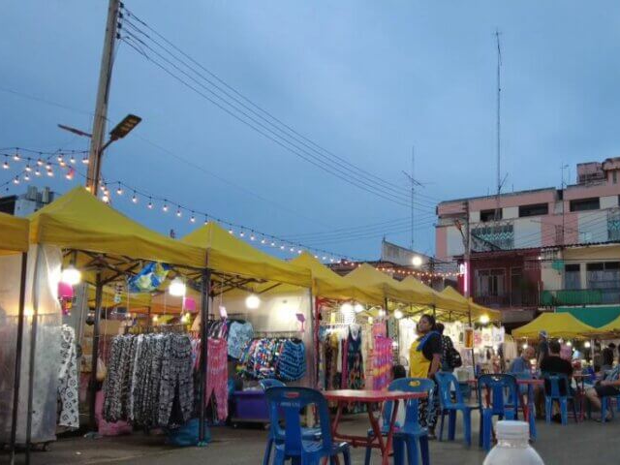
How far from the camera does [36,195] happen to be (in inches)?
1417

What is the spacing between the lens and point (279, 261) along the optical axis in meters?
9.65

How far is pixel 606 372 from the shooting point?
42.3ft

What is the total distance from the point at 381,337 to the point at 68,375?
6270 millimetres

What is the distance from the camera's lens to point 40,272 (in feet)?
23.1

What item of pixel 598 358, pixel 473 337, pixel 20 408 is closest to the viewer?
pixel 20 408

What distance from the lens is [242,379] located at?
10611 millimetres

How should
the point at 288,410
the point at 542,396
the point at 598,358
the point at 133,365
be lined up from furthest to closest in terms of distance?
the point at 598,358 > the point at 542,396 > the point at 133,365 > the point at 288,410

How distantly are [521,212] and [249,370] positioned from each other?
2923cm

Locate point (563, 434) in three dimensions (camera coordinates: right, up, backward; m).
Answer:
(3.90, -3.12, -9.71)

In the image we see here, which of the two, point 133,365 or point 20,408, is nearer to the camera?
point 20,408

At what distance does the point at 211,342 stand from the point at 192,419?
1.09 m

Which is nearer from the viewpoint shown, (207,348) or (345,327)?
(207,348)

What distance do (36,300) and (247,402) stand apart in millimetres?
4280

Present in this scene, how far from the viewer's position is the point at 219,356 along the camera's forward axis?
9112mm

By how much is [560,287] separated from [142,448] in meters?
27.6

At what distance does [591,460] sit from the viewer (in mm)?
7138

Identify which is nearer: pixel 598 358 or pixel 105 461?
pixel 105 461

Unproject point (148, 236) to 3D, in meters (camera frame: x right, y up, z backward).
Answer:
(-1.86, -0.05, -7.87)

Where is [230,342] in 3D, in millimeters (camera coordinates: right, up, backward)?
(-1223, -1711, -10339)

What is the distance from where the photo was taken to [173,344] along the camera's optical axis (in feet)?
27.3

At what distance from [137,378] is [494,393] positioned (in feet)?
14.7

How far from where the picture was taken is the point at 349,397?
5.24 metres
